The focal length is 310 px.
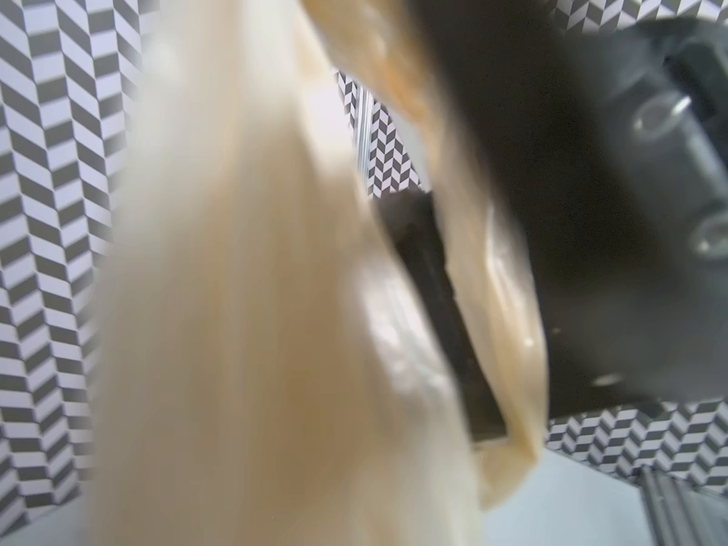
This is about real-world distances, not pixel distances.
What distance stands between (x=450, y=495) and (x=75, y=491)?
23.14 inches

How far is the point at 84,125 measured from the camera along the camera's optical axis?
0.372 m

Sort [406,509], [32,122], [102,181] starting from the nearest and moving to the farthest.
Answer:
1. [406,509]
2. [32,122]
3. [102,181]

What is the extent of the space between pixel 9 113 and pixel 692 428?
0.981 m

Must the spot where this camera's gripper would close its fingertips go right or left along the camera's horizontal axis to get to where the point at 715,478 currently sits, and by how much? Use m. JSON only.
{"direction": "right", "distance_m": 0.568}

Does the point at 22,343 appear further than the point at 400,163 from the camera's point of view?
No

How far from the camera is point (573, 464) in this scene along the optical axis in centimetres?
51.6

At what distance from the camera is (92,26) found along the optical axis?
368mm

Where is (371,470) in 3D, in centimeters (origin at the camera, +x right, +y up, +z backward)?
(0.2, -4.8, -7.7)

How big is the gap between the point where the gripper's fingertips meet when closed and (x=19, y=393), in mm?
500

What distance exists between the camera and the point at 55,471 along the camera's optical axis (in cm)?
39.8

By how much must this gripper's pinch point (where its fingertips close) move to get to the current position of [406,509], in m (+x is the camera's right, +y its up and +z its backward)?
(0.009, 0.001, 0.021)

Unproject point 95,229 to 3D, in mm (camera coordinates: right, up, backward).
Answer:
(-340, 51, -395)

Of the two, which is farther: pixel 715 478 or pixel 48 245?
pixel 715 478

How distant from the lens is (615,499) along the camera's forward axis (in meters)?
0.458

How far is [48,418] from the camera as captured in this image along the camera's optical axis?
0.390 metres

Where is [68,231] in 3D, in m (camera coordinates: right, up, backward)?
(-0.354, 0.046, -0.374)

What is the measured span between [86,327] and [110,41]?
1.092 feet

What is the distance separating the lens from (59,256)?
0.372m

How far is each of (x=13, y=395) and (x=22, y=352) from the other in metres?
0.049

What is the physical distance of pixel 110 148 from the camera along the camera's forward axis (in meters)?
0.395

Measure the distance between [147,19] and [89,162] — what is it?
188 millimetres

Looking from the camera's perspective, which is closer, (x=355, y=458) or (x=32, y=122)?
(x=355, y=458)

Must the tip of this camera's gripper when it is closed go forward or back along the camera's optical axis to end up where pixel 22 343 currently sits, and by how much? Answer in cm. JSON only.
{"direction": "forward", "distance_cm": 26.8}

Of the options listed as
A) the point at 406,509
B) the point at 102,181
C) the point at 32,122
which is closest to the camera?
the point at 406,509

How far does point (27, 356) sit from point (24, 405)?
5.8cm

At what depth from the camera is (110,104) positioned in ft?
1.274
